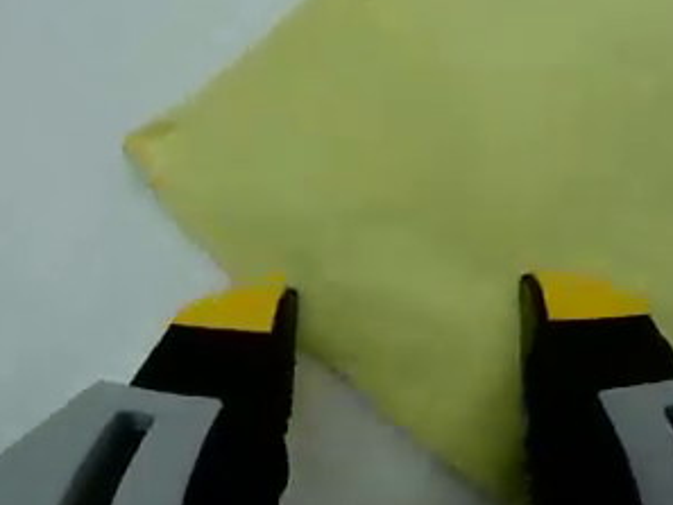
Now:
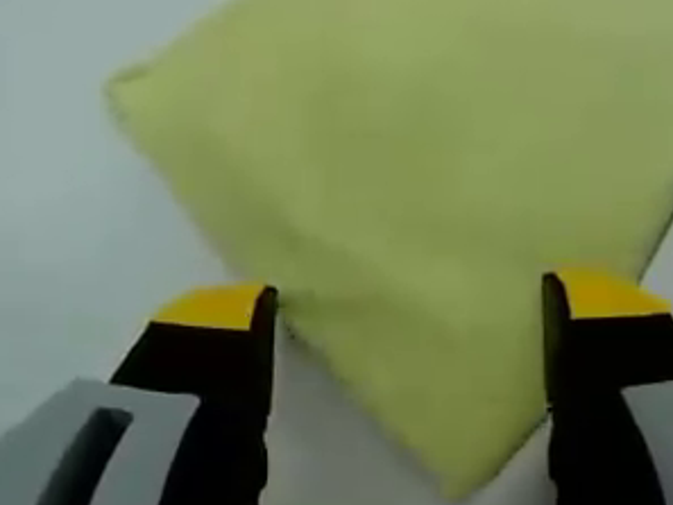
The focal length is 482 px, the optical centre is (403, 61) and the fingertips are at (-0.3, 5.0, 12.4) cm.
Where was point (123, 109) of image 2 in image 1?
[148, 169]
